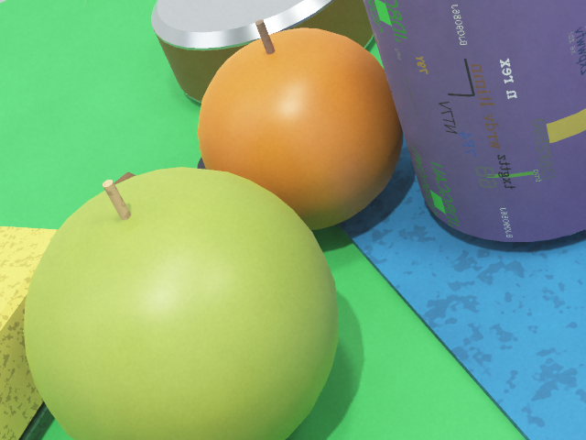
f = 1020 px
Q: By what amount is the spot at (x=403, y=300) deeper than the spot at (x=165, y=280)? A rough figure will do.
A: ~7 centimeters.
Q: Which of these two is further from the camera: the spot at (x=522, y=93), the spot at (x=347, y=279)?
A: The spot at (x=347, y=279).
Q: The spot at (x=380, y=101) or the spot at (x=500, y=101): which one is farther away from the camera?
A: The spot at (x=380, y=101).
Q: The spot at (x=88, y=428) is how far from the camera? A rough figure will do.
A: ~23 centimeters.
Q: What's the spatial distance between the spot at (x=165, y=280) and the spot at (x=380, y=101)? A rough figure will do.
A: ~10 centimeters.
